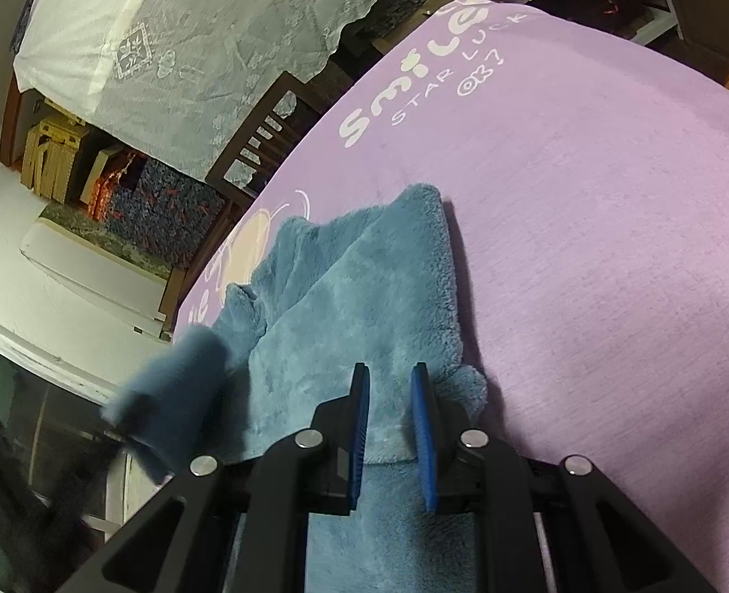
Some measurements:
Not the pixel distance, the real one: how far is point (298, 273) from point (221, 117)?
0.866 metres

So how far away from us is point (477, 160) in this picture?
0.201 metres

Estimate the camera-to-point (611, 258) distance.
0.114 metres

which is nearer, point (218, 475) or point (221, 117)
Point (218, 475)

